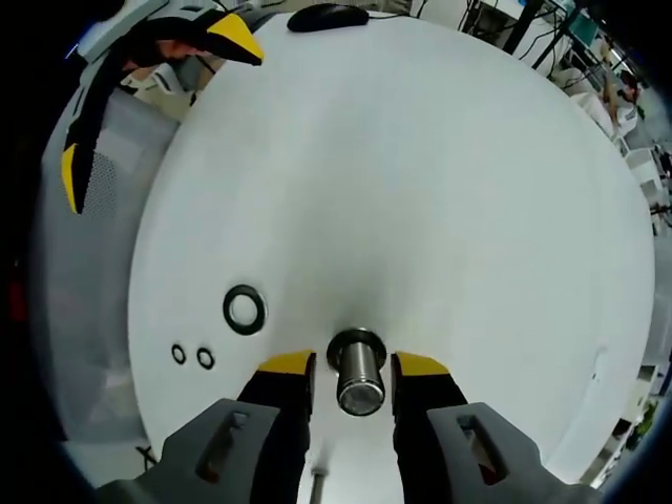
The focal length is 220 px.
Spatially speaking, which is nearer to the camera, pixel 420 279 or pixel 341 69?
pixel 420 279

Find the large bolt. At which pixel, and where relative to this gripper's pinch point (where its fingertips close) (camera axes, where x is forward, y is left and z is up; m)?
(359, 383), offset (-0.055, -0.002, 0.016)

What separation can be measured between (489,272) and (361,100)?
17.2cm

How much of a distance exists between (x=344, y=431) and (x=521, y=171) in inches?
10.35

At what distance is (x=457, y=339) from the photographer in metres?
0.133

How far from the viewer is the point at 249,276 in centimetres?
14.3

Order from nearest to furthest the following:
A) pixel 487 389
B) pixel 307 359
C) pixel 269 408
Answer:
pixel 269 408, pixel 307 359, pixel 487 389

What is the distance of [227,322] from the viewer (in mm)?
140

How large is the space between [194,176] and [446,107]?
0.233 m

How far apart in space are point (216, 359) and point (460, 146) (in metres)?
0.256

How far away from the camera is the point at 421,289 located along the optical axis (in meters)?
0.138

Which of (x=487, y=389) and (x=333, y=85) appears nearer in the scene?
(x=487, y=389)

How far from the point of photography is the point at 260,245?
14.5cm

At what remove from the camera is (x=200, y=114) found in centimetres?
16.5

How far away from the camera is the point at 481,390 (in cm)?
12.7

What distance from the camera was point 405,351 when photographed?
13.4 cm

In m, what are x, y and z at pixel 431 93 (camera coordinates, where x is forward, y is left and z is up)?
(0.155, -0.081, 0.151)

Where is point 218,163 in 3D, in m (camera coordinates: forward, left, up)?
(0.155, 0.105, 0.078)
